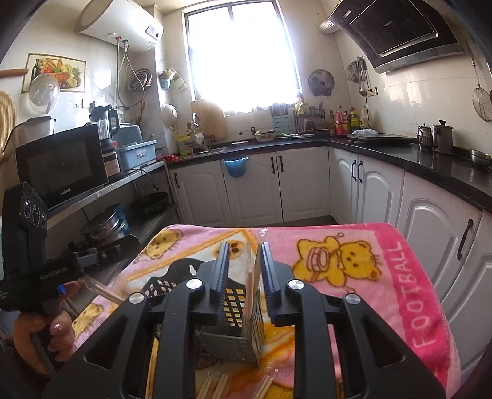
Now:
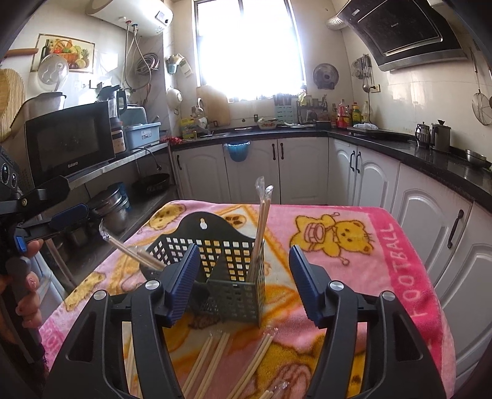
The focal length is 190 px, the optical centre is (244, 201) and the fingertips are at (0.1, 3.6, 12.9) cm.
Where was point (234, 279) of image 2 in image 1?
[231, 320]
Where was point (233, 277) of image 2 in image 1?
[230, 318]
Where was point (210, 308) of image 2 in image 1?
[207, 350]
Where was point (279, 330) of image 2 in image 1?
[279, 371]
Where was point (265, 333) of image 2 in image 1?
[265, 374]
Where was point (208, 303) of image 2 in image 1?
[204, 346]
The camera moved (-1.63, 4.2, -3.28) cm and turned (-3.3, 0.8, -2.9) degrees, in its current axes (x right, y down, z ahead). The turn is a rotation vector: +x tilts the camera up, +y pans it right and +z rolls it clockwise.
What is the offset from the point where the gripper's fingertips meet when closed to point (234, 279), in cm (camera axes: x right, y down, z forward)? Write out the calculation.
Same point in image 1: (231, 320)
Lens distortion: too large to triangulate
Depth ≈ 29.9 cm
Right of the camera ≈ -1.6 cm
Down from the camera ≈ 13.0 cm
From the fingertips = (right, down, depth) − fingertips = (-1.6, 13.0, 29.9) − (0.1, 3.6, 12.9) = (-1.7, 9.4, 17.0) cm
Would closing now pinch that exact spot? no
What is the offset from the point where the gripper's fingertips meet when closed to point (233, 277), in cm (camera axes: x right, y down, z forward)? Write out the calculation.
Same point in image 1: (230, 318)
Lens distortion: too large to triangulate
Depth ≈ 29.8 cm
Right of the camera ≈ -1.8 cm
Down from the camera ≈ 12.6 cm
From the fingertips = (right, down, depth) − fingertips = (-1.8, 12.6, 29.8) − (0.1, 3.6, 12.9) = (-1.9, 9.0, 16.9) cm
Would closing now pinch that exact spot? no
